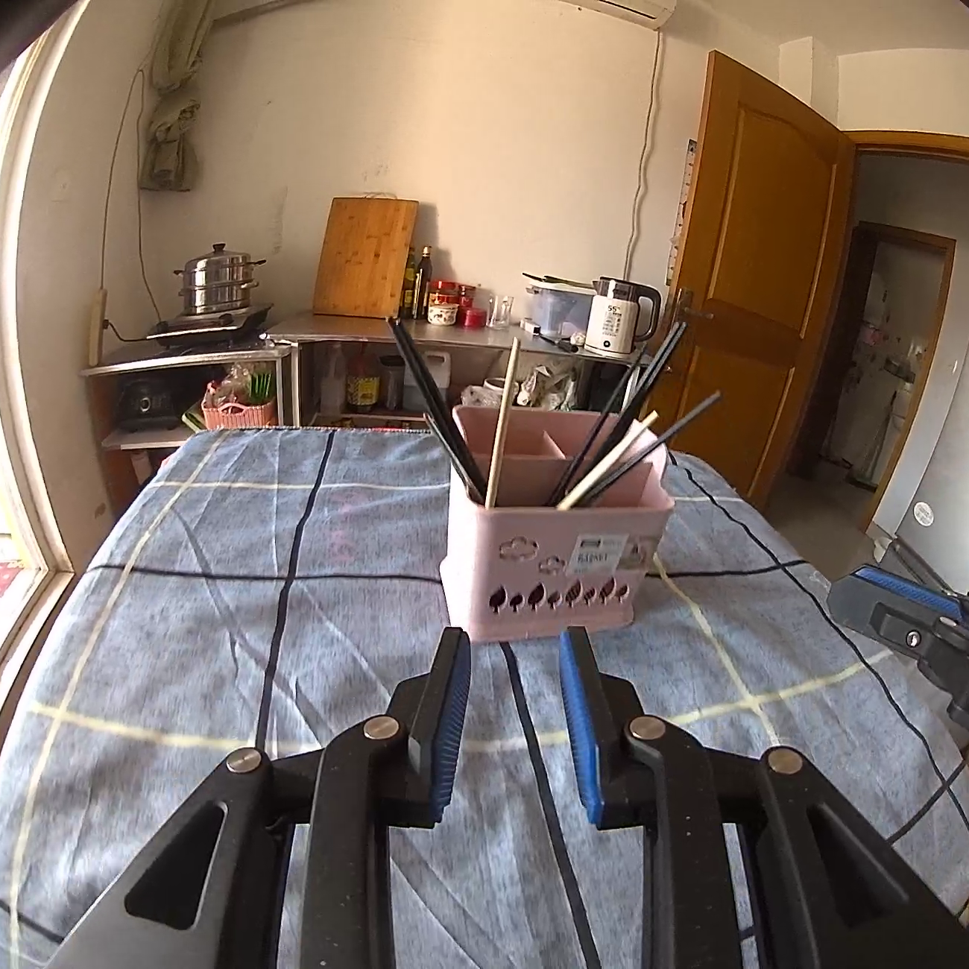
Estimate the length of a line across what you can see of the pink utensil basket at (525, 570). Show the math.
Real span: about 17.1 cm
Edge pixels: (551, 635), (563, 412)
Span in the image = sqrt((563 - 551)^2 + (635 - 412)^2) = 223 px
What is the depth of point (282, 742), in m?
0.218
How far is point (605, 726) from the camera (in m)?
0.080
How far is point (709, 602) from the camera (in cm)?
38.9
